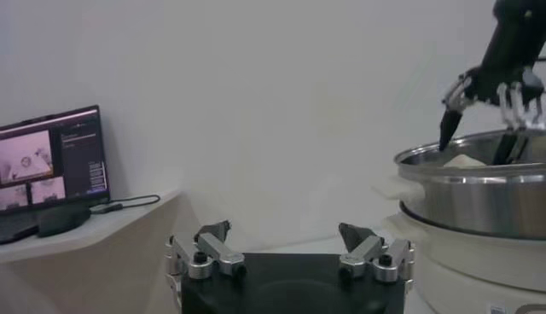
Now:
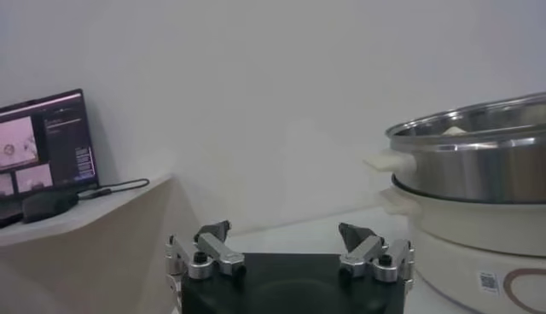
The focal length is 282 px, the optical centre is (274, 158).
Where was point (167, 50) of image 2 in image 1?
[182, 70]
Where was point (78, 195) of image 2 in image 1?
[91, 210]
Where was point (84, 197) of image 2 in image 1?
[97, 212]
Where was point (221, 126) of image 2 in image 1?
[231, 145]
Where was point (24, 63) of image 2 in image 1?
[46, 80]
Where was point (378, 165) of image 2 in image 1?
[387, 192]
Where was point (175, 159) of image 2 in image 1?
[185, 176]
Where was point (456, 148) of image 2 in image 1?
[465, 181]
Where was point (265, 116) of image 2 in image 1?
[275, 136]
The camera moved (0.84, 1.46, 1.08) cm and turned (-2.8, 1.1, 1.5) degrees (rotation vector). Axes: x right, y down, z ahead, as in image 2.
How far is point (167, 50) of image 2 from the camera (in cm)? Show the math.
Match in image 1: (182, 70)
Lens distortion: small
Corrected for the turn = (182, 70) rotated by (2.8, -1.1, -1.5) degrees = (172, 57)
Parallax in y = 57 - 50 = 7 px, too small to triangulate
Depth ~ 70.5 cm
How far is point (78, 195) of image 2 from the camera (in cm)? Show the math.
Match in image 1: (91, 210)
Lens distortion: small
Corrected for the turn = (91, 210) rotated by (2.8, -1.1, -1.5) degrees = (86, 201)
Parallax in x = 86 - 78 = 8 px, too small to triangulate
Depth ~ 57.9 cm
